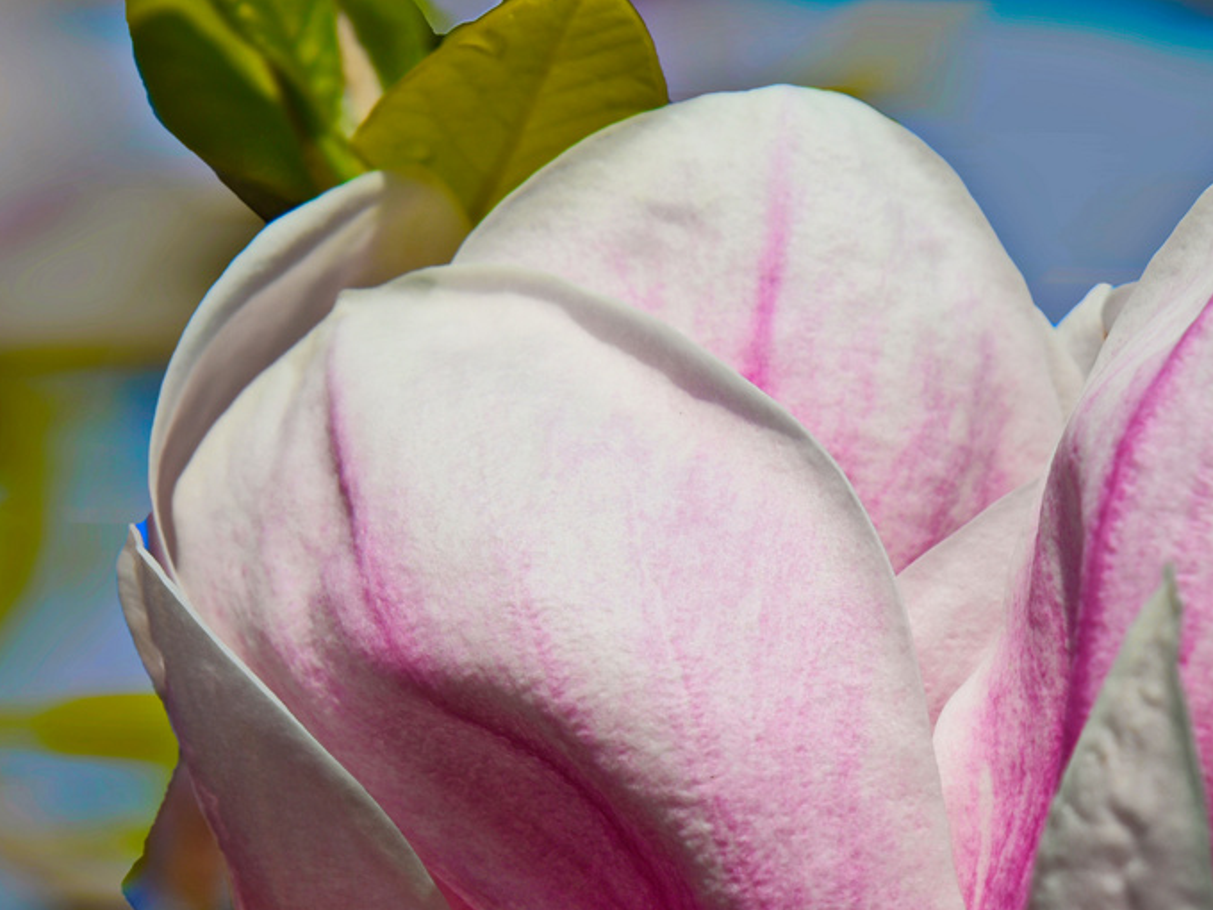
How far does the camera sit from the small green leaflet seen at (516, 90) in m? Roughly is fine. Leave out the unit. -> 0.18
